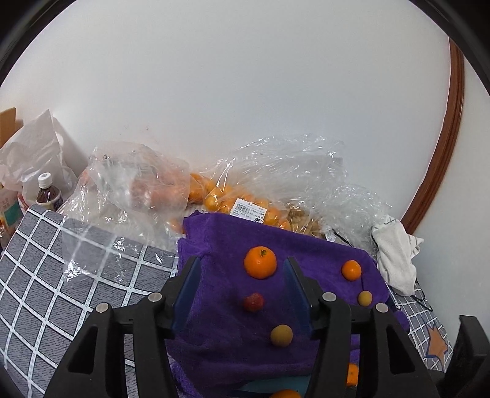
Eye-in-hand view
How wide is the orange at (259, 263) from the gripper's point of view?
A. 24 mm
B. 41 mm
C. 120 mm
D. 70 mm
B.
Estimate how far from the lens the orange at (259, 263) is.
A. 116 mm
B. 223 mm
B.
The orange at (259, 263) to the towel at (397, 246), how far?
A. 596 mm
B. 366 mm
B.
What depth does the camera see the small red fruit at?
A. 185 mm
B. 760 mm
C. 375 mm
A.
